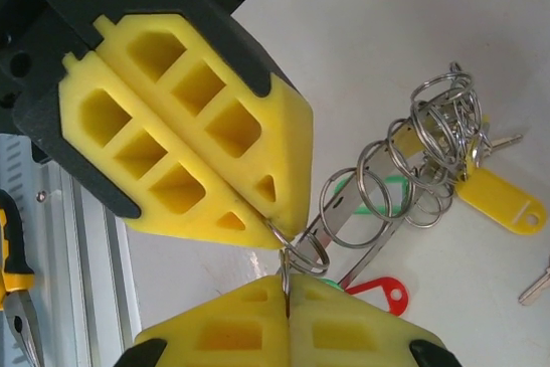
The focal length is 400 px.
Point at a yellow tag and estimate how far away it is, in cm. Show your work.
Pixel: (496, 197)
Opposite edges: (491, 217), (512, 185)
Size in the image = sqrt((512 - 491)^2 + (217 - 185)^2) = 38 px
Real size: about 2.1 cm
Distance = focal length * real size / size in the image = 400 * 2.1 / 38 = 22.1 cm
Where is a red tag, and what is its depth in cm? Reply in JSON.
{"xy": [397, 296], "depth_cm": 22.1}
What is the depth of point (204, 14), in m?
0.083
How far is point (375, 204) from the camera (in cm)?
23.8
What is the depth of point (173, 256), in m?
0.278
